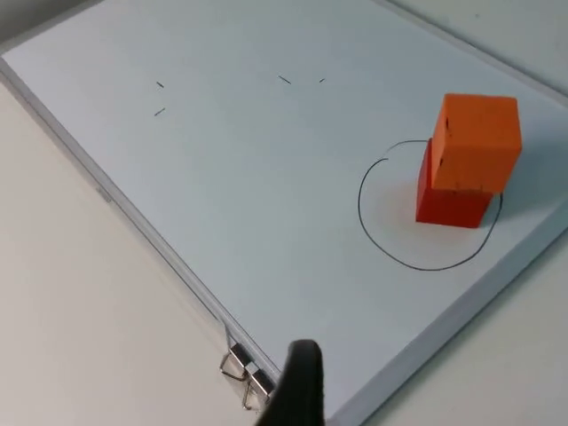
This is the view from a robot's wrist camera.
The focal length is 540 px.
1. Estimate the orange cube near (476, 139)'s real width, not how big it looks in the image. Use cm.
Around 6.4 cm, I'd say.
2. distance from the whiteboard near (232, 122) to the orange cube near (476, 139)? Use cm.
About 25.3 cm apart.
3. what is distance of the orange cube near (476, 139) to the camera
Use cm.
Its depth is about 37.3 cm.
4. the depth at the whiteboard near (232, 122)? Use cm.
I'd estimate 54.2 cm.
